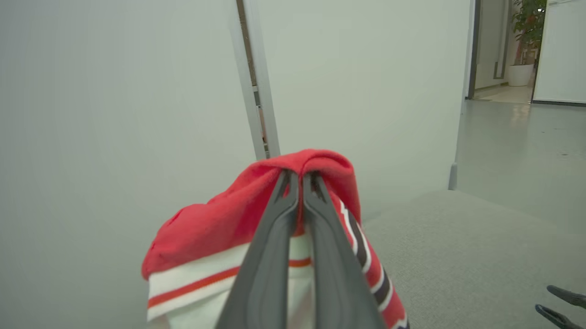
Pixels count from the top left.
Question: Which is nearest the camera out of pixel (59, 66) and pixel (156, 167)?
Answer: Pixel (59, 66), I think.

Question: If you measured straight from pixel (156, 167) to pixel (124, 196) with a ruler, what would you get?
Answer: I get 11.2 cm.

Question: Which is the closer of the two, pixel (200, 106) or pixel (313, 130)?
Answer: The closer one is pixel (200, 106).

